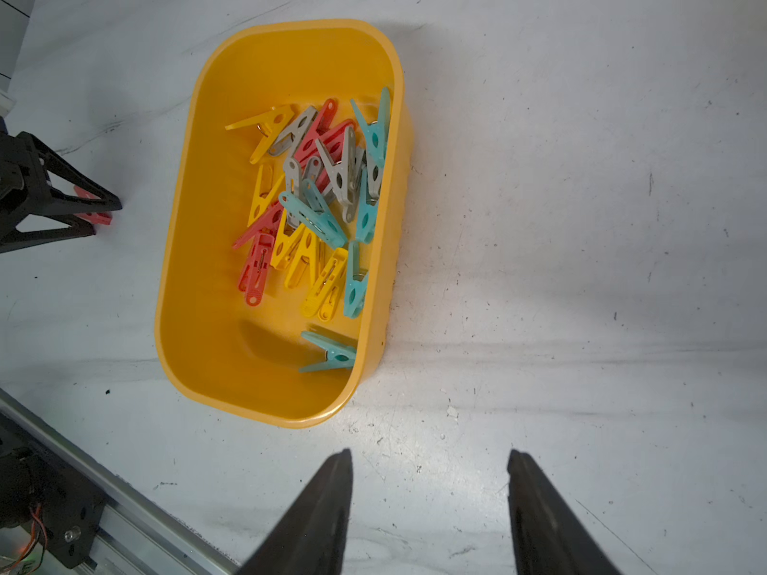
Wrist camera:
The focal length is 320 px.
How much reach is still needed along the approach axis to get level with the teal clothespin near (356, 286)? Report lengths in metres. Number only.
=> 0.161
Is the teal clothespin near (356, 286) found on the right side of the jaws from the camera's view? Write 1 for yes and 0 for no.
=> 0
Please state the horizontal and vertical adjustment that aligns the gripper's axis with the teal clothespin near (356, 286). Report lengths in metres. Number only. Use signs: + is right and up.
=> (-0.060, -0.023)
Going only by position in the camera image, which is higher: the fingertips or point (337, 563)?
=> the fingertips
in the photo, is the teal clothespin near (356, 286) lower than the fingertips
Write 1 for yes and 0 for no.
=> 0
